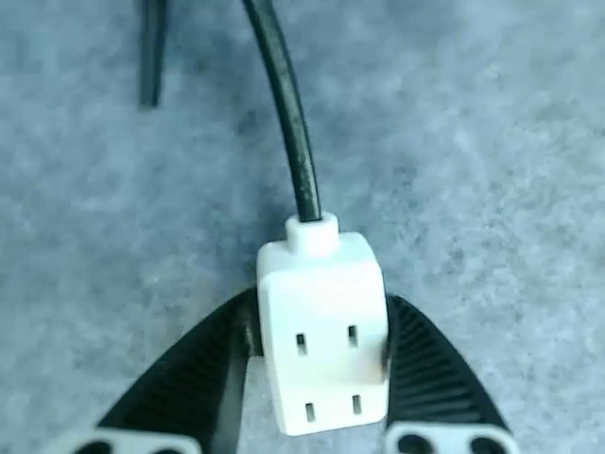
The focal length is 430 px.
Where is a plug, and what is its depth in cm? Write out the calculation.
Location: (322, 302)
Edges: (261, 329), (387, 315)
Apparent span = √((387 - 261)² + (329 - 315)²) = 127 px
Actual span ≈ 3.1 cm
Depth = focal length · actual span / apparent span = 430 · 3.1 / 127 = 10.5 cm
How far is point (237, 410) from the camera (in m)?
0.099
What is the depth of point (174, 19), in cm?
10.4
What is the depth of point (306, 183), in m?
0.099
